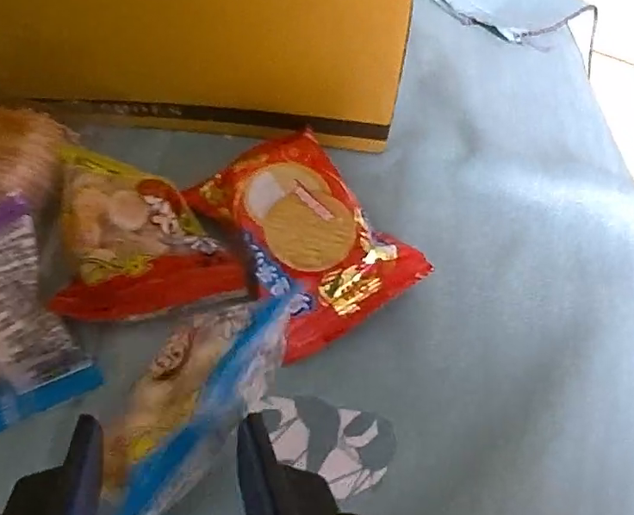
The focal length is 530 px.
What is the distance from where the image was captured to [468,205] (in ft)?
0.714

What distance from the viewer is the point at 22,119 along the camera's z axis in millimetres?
192

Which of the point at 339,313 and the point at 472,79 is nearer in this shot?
the point at 339,313

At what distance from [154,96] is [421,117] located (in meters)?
0.124

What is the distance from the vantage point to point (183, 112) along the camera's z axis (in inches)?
8.70

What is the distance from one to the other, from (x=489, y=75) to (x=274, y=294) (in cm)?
18.8

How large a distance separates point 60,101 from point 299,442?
18.1 cm

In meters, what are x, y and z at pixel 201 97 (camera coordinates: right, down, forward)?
(-0.046, -0.068, 0.214)

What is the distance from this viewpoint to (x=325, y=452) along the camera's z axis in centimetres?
16.1

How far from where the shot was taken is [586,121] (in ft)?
0.863

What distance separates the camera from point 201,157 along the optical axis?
223mm

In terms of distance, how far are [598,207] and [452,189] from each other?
0.075 meters

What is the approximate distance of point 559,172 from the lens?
0.765 feet

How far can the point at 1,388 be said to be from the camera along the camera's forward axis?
152mm

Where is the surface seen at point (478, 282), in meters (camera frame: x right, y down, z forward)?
(0.063, 0.009, 0.199)

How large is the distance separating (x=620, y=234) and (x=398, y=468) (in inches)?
5.86

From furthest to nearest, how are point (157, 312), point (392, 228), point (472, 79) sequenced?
point (472, 79)
point (392, 228)
point (157, 312)

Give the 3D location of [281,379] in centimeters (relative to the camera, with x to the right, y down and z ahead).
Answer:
(-1.1, 4.0, 17.3)

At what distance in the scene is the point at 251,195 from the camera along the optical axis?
186 mm

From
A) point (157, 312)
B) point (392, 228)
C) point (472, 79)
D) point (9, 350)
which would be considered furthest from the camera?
point (472, 79)

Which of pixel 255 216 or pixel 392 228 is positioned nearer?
pixel 255 216

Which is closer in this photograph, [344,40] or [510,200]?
[344,40]

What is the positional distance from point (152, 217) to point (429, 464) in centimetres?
12.3
